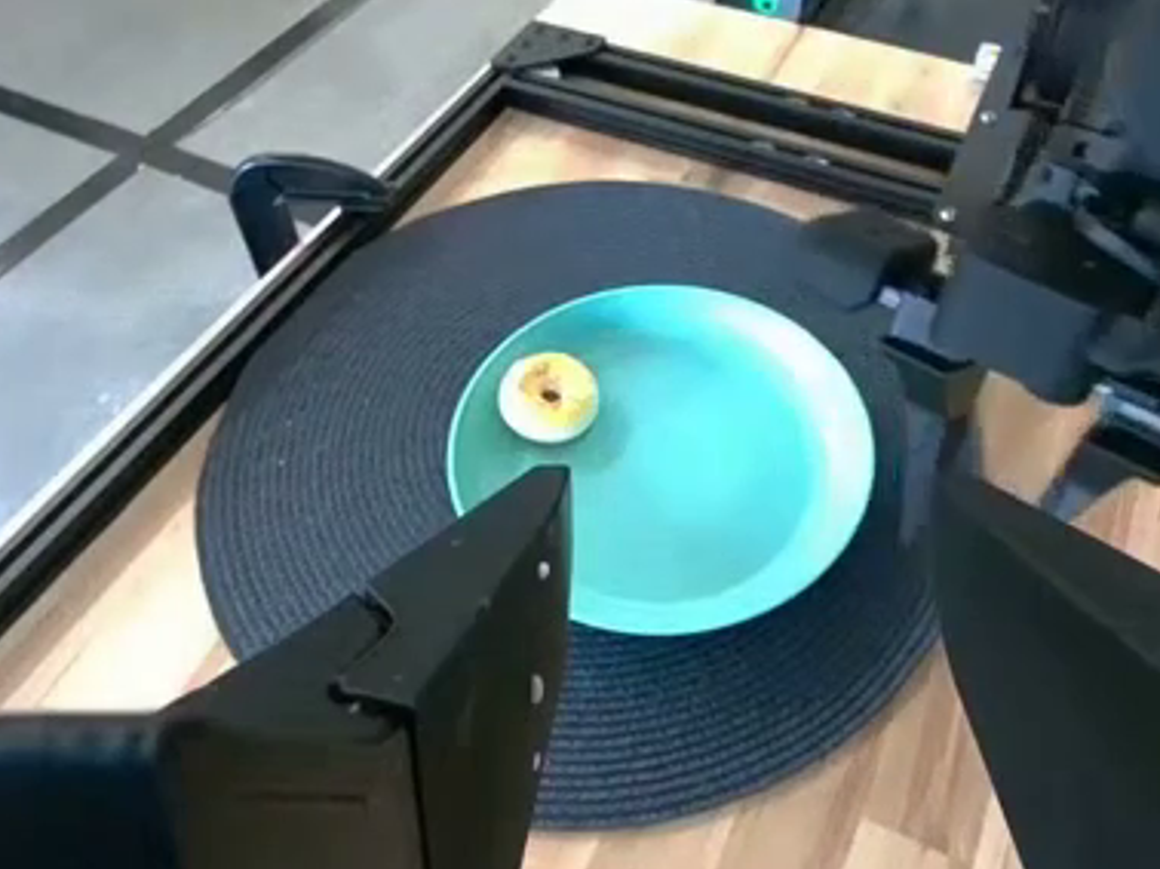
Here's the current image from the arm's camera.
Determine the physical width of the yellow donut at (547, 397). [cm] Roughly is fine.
My estimate is 5 cm.

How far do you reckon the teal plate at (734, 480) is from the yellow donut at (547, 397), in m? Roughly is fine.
Approximately 0.10 m.

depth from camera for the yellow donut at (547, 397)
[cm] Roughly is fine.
About 51 cm.

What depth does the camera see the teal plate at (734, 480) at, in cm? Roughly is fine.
That's 49 cm.

